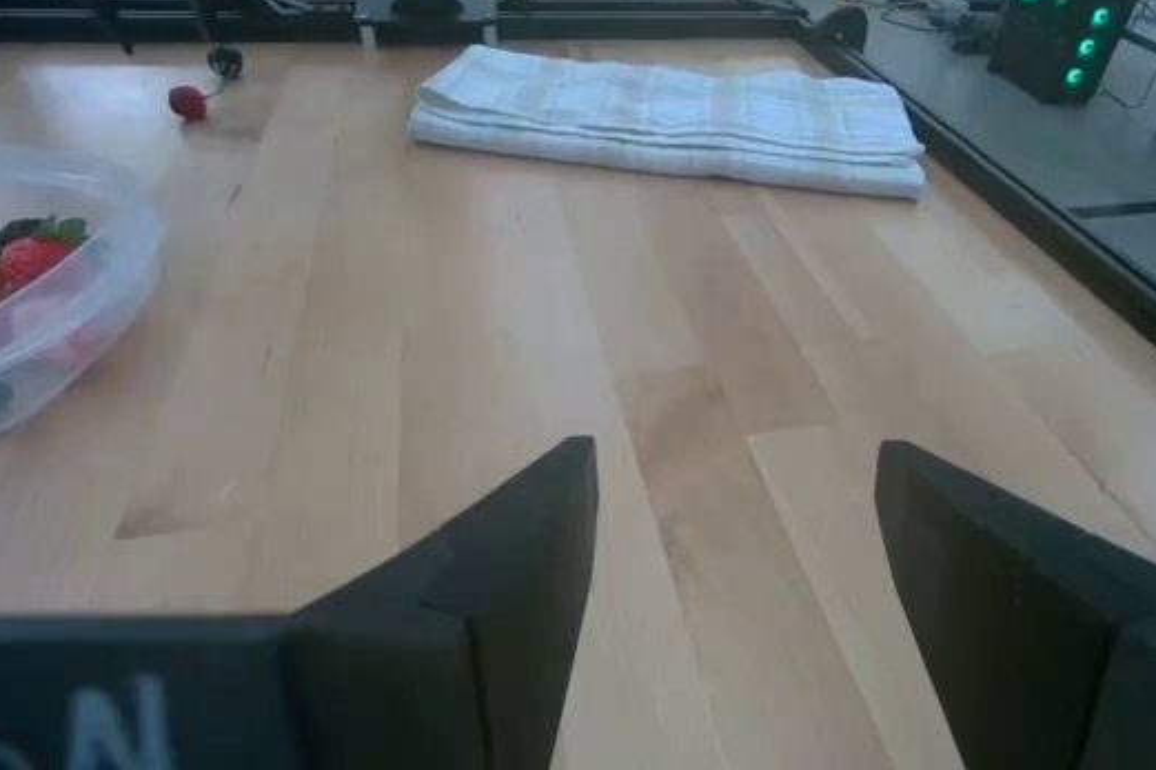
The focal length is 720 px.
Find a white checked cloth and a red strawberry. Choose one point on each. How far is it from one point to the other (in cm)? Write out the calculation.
White checked cloth: at (779, 127), depth ≈ 50.8 cm
Red strawberry: at (25, 251), depth ≈ 30.0 cm
Difference across the image ≈ 37.2 cm
Depth difference = 50.8 − 30.0 = 20.8 cm
Total distance = √(difference across the image² + depth difference²) = √(37.2² + 20.8²) = 42.6 cm
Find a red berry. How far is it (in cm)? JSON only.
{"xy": [187, 100], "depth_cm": 49.3}
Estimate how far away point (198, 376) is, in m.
0.31
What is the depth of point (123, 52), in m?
0.59
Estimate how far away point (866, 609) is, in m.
0.25
